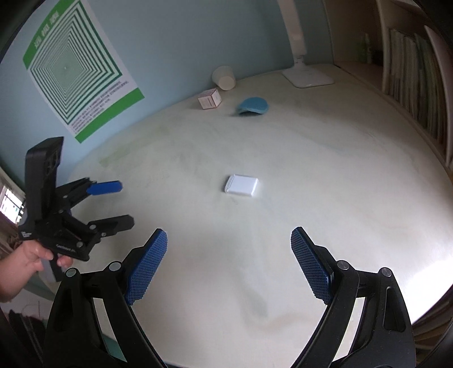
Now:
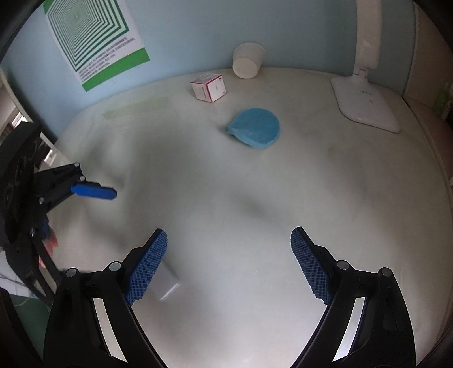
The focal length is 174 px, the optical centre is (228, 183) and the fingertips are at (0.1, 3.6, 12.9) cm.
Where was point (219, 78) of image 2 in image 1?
[216, 91]
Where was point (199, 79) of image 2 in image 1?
[203, 94]
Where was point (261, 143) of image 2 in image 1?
[263, 110]
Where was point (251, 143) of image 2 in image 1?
[258, 111]
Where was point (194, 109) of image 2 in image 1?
[205, 114]
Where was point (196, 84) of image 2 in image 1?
[202, 98]
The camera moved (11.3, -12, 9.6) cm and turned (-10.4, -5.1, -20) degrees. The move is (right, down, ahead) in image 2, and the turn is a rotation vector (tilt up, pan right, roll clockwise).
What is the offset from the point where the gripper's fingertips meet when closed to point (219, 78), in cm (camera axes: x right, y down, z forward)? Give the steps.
In image 1: (216, 91)
Lens distortion: too large to triangulate
Depth by eye ≈ 25.2 cm
Right of the camera ≈ -1.5 cm
Down from the camera ≈ -17.5 cm
From the fingertips = (right, down, depth) - fingertips = (-1.5, -17.5, 25.2) - (0.1, 3.6, 12.9) = (-1.6, -21.1, 12.3) cm
Is that point where the fingertips would close? no
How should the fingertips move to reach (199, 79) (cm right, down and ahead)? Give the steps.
In image 1: (203, 94)
Lens distortion: too large to triangulate
Depth by eye ≈ 26.1 cm
Right of the camera ≈ -5.1 cm
Down from the camera ≈ -18.2 cm
From the fingertips = (right, down, depth) - fingertips = (-5.1, -18.2, 26.1) - (0.1, 3.6, 12.9) = (-5.2, -21.8, 13.2) cm
Is that point where the fingertips would close? no
